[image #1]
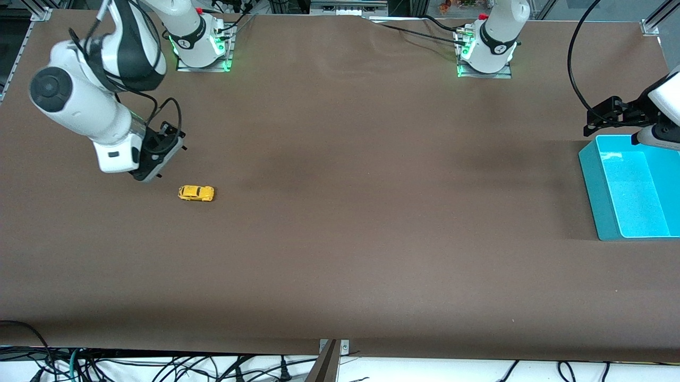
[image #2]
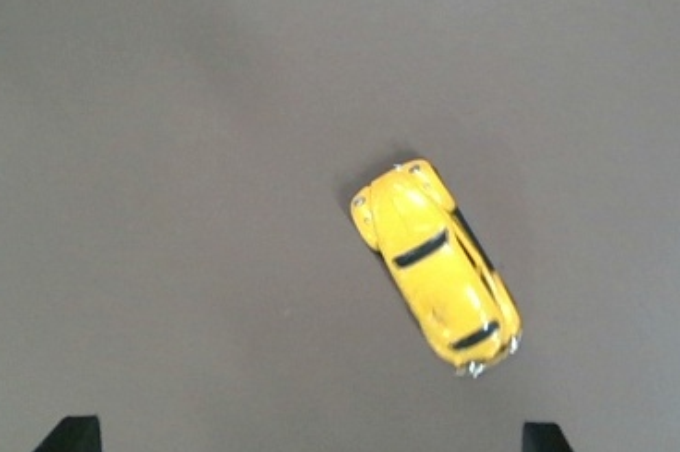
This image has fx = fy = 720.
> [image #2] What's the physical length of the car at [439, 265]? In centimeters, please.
10.7 cm
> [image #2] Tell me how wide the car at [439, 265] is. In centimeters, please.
4.3 cm
